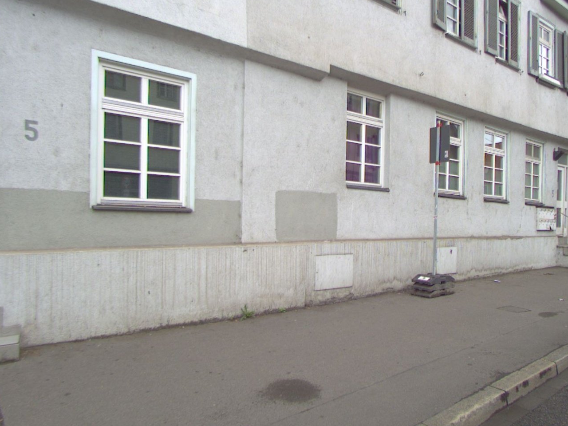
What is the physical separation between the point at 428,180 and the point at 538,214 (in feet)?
16.1

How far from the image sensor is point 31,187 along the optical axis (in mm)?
4697

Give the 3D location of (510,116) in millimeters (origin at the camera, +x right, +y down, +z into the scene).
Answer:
(5339, -2179, 10069)

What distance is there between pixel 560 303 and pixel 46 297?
24.1 ft

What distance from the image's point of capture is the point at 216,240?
5.87m

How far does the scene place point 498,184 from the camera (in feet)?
34.7

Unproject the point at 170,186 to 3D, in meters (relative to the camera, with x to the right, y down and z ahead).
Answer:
(-1.40, -0.32, 5.62)

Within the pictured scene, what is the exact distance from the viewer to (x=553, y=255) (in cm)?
1189

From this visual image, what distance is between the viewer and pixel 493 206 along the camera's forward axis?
33.1ft

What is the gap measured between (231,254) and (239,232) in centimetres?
36

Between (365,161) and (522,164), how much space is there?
18.6ft

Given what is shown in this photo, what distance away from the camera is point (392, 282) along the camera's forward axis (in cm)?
779

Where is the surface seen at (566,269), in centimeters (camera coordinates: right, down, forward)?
(746, 142, 1115)

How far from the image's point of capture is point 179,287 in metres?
5.37

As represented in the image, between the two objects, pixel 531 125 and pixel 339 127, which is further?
pixel 531 125

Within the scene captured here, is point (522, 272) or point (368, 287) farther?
point (522, 272)

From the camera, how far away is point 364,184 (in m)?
7.49

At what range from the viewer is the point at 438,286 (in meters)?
7.44

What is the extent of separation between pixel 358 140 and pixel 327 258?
2.14 metres

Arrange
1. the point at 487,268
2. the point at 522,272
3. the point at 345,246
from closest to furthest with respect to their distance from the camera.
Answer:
the point at 345,246 < the point at 487,268 < the point at 522,272

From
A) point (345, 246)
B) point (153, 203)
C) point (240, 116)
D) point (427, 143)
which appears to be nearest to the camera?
point (153, 203)

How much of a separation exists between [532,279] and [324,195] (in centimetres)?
572

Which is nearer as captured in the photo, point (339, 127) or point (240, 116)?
point (240, 116)
